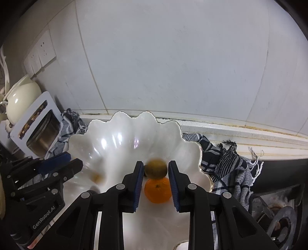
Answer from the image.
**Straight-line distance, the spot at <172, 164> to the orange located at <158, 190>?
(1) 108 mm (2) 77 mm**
2

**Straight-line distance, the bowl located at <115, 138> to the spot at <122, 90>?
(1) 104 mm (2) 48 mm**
1

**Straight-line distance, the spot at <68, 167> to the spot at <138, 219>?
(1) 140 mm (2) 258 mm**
1

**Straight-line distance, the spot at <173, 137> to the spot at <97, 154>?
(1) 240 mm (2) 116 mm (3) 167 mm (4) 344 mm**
3

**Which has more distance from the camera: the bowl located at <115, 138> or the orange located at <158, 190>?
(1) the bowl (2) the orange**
1

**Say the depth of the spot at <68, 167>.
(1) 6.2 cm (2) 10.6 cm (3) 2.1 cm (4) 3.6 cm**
2

